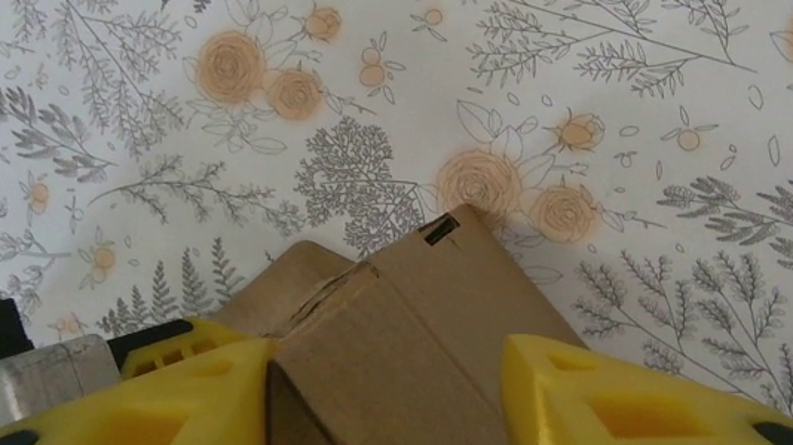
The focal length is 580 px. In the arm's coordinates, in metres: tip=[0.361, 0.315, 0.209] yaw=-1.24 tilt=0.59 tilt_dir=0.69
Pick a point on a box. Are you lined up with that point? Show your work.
Box: pixel (342, 380)
Spot straight below the gripper: (480, 257)
Offset right in the picture ≈ -0.011 m
Offset up in the picture ≈ -0.006 m
Picture right, in the arm's axes = (cos(yaw), sin(yaw)) = (cos(-1.24), sin(-1.24)) = (0.325, -0.946)
Picture up, in the arm's axes = (-sin(yaw), cos(yaw)) = (0.946, 0.325)
Move = offset right · picture right + offset up · picture up = -0.011 · (0.325, -0.946) + (-0.006) · (0.946, 0.325) = (-0.009, 0.008) m
New position = tip + move = (0.361, 0.315) + (-0.009, 0.008) = (0.352, 0.323) m
Distance to move = √((-0.009)² + 0.008²) = 0.012 m
Lined up (within 0.02 m)? 0.012 < 0.02, so yes
